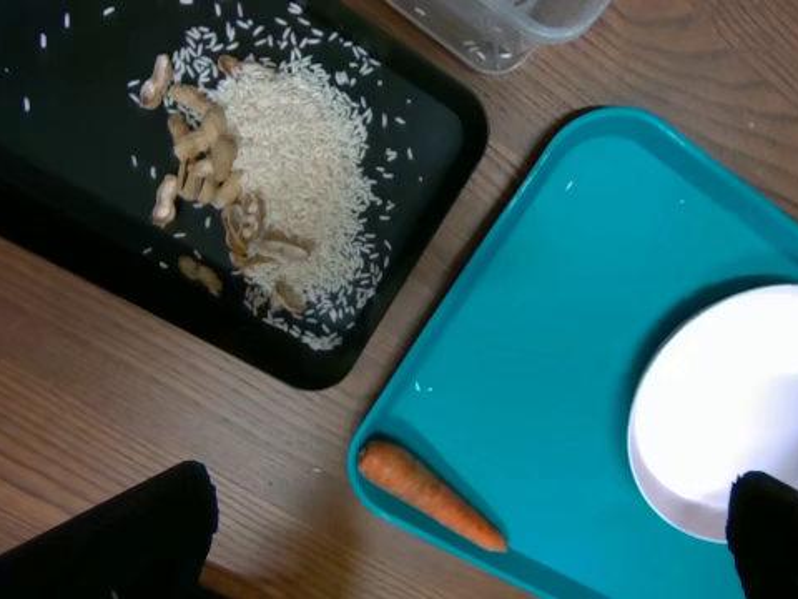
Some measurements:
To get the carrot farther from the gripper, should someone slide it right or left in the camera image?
left
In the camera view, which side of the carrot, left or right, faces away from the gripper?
left
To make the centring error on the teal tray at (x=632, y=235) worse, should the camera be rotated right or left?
left
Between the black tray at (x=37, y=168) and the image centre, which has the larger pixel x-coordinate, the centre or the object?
the centre
